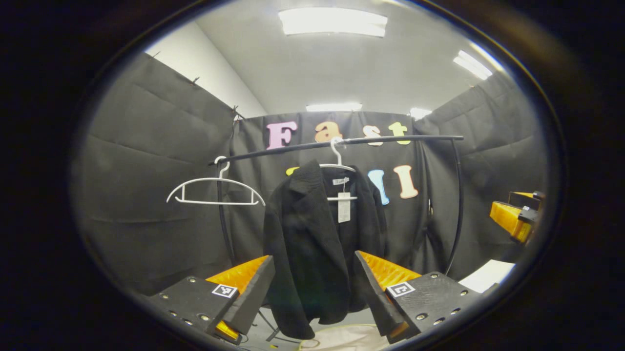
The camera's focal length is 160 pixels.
Depth ordering question: the surface at x=372, y=77 in front of the surface at x=361, y=257 relative to the camera? Return JSON. -> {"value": false}
How far off is the surface at x=179, y=146 from the surface at x=421, y=201? I need it in millimetres. Roughly is fine. Return JSON. -> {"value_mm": 1833}
how much behind the surface at x=246, y=279 is the surface at x=314, y=126
I need it in millimetres. Roughly is fine. Return JSON. -> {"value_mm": 1286}
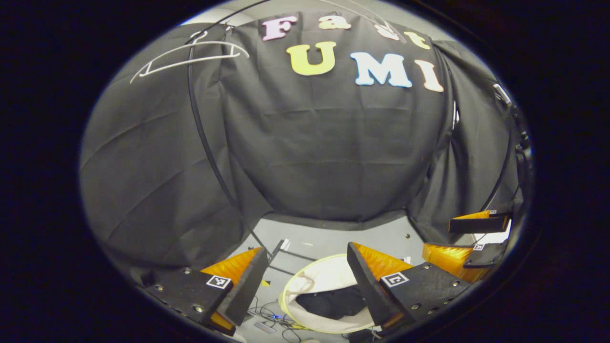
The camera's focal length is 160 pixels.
Depth ordering question: the surface at x=188, y=186 in front of the surface at x=363, y=186 relative to the camera? Return JSON. -> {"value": true}
How far off is the surface at x=302, y=68 from the surface at x=363, y=186? I need it in millimetres. Roughly is fine. Return JSON. -> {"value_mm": 949}
how much behind the surface at x=237, y=261 is the surface at x=415, y=133
I need it in millimetres. Roughly is fine. Return JSON. -> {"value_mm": 643}
